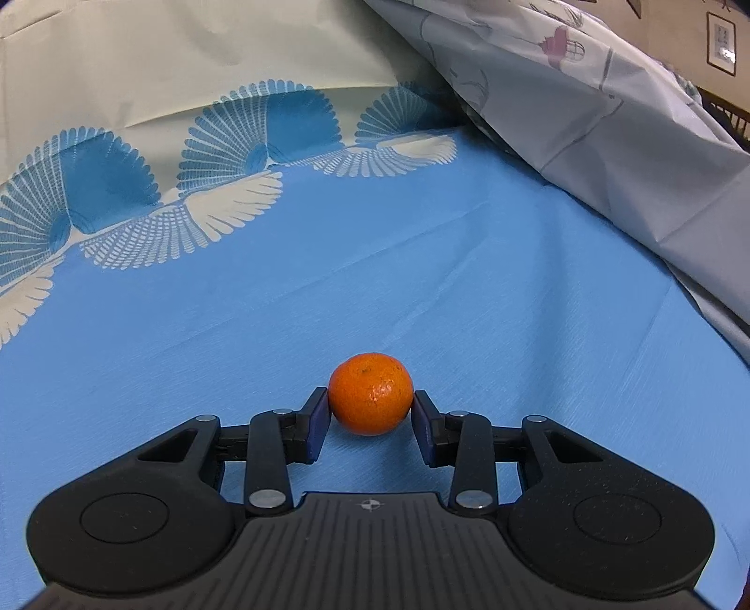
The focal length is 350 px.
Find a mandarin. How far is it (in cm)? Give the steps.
Position in the image: (371, 390)
Edges: (328, 394), (413, 394)
Size in the image = 413 - 328 = 85 px
True size ≈ 3.2 cm
Depth = focal length × true size / size in the image = 350 × 3.2 / 85 = 13.2 cm
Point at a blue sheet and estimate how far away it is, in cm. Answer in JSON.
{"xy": [511, 301], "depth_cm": 23.7}
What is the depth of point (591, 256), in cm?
28.4
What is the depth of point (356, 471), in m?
0.151
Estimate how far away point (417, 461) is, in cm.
15.5
